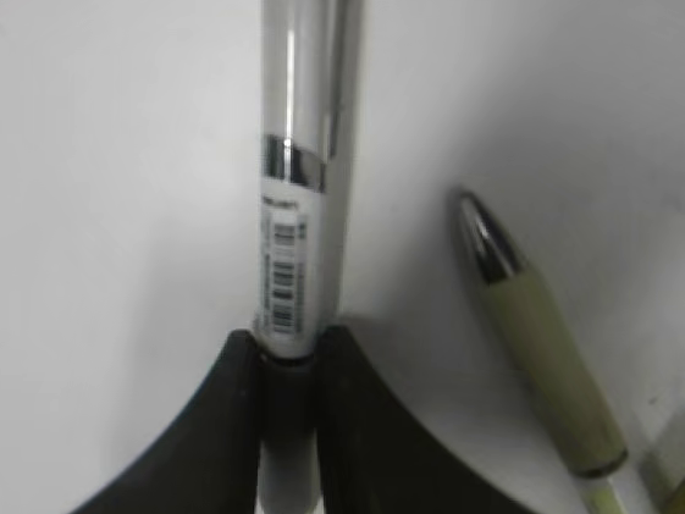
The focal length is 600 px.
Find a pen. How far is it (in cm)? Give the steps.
Position in the image: (520, 307)
Opposite edges: (533, 395), (586, 368)
Span in pixels = √((586 − 533)² + (395 − 368)²) = 59 px
True span ≈ 1.1 cm
Distance = focal length × true span / span in pixels = 600 × 1.1 / 59 = 11.2 cm
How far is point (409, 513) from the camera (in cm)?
6.3
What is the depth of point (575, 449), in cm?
11.4
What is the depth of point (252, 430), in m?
0.092
